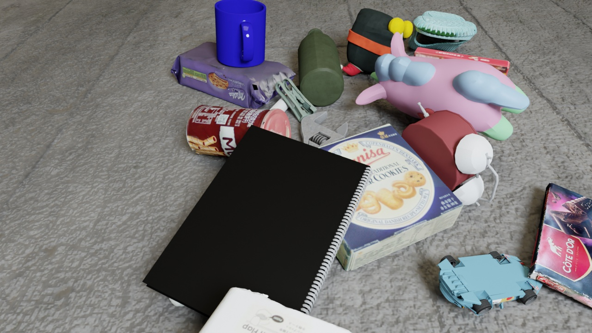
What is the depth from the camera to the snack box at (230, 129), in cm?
55.7
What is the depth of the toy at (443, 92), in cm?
56.2
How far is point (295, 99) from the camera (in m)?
0.649
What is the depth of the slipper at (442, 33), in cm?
82.6
